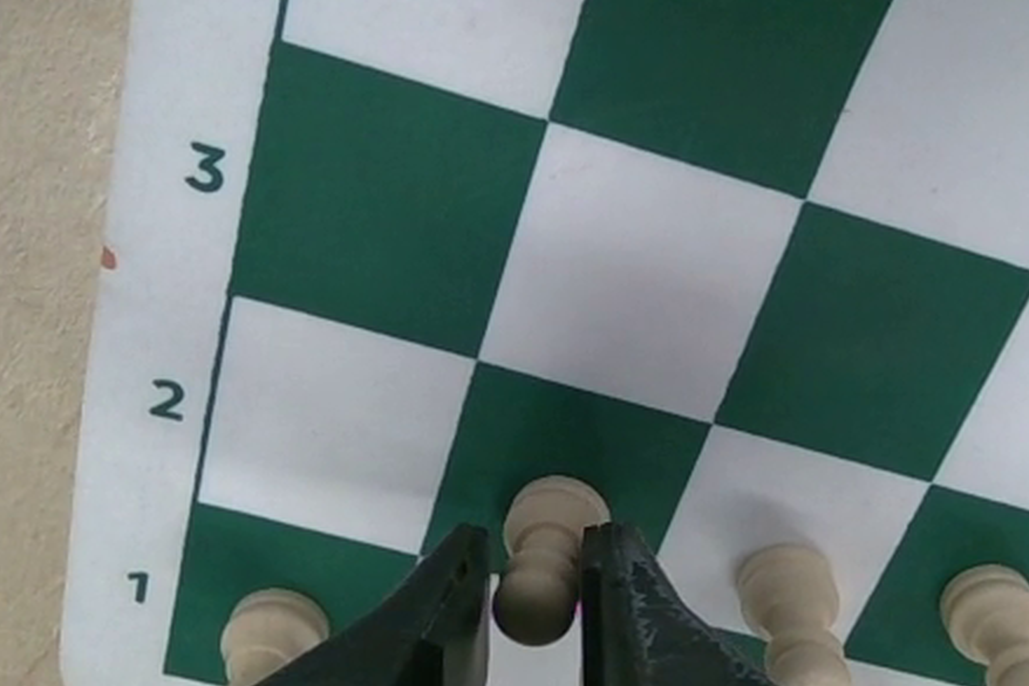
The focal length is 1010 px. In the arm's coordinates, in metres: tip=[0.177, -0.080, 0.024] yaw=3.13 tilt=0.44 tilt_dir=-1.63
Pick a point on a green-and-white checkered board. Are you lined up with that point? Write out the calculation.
Green-and-white checkered board: pixel (908, 181)
Where the gripper would land: (550, 547)
Offset right in the picture: about 0.049 m
Offset up in the picture: about 0.053 m
Picture right, in the arm's axes = (cos(yaw), sin(yaw)) = (cos(3.13), sin(3.13)) = (-1.000, 0.012)
Picture up, in the arm's axes = (-sin(yaw), cos(yaw)) = (-0.012, -1.000)
Move = offset right * picture right + offset up * picture up = 0.049 * (-1.000, 0.012) + 0.053 * (-0.012, -1.000) = (-0.050, -0.052) m
New position = tip + move = (0.177, -0.080) + (-0.050, -0.052) = (0.127, -0.132) m
Distance to move = sqrt((-0.050)^2 + (-0.052)^2) = 0.072 m
Lined up (within 0.02 m)? 0.072 >= 0.02, so no
